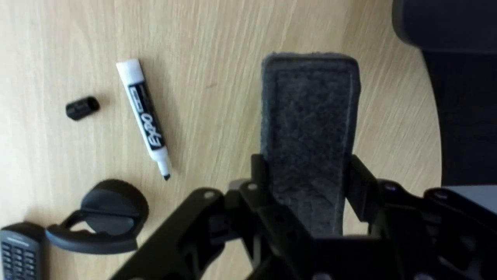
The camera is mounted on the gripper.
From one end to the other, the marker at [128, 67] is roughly 0.116 meters.
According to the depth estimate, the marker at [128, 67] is 0.240 meters from the camera.
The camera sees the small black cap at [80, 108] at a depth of 0.262 meters.
